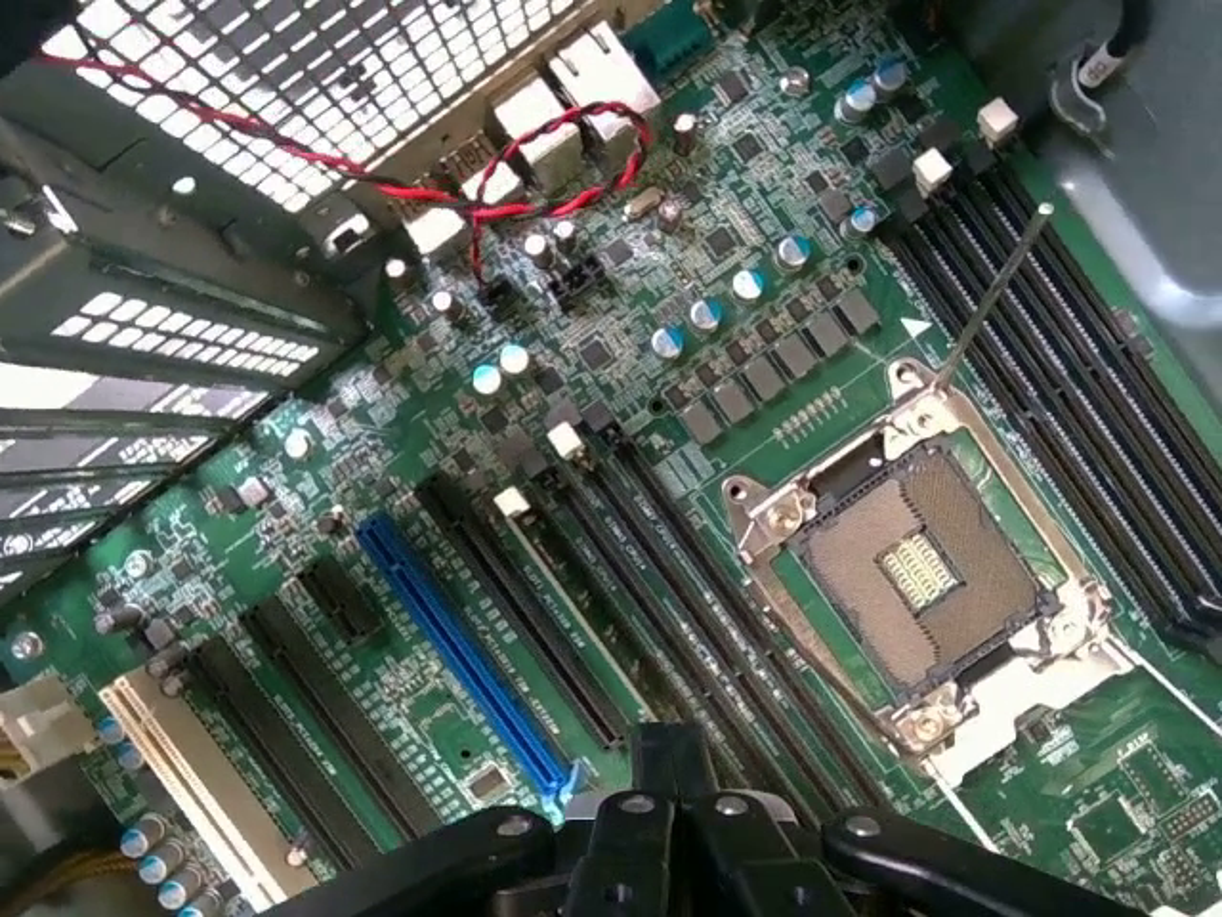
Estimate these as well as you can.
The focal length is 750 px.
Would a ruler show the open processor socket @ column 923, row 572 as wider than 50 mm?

yes

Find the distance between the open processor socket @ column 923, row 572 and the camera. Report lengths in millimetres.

209 mm

